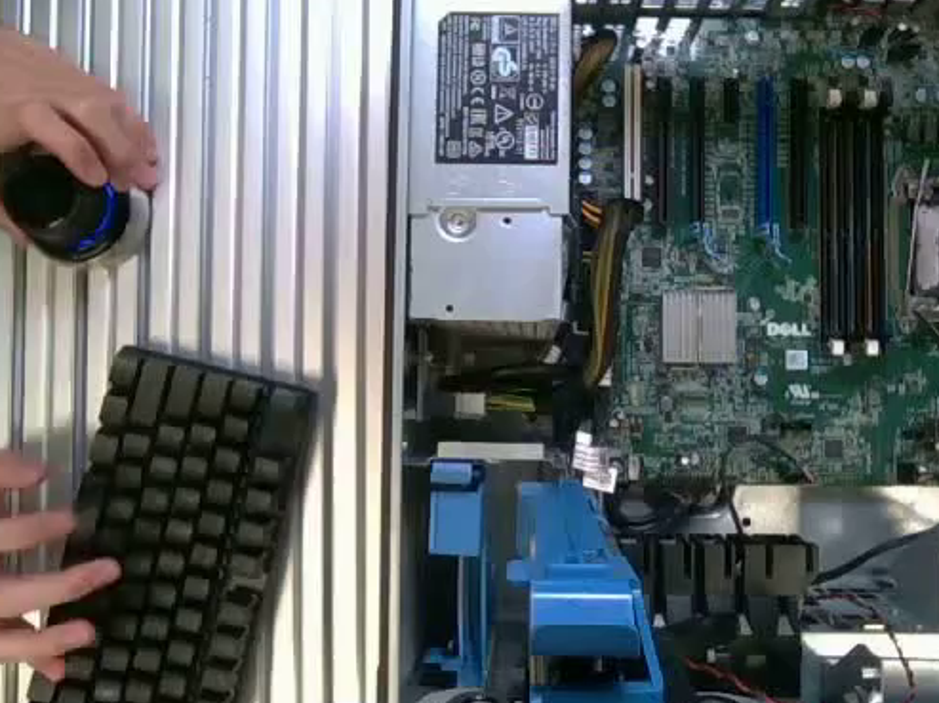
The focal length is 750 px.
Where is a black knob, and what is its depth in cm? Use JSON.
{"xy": [77, 210], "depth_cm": 43.1}
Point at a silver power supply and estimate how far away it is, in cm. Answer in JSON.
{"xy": [482, 180], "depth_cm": 30.6}
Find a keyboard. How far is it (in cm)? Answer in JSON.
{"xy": [168, 561], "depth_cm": 43.3}
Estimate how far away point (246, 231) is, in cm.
48.0
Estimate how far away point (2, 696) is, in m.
0.465
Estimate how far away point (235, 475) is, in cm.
43.6
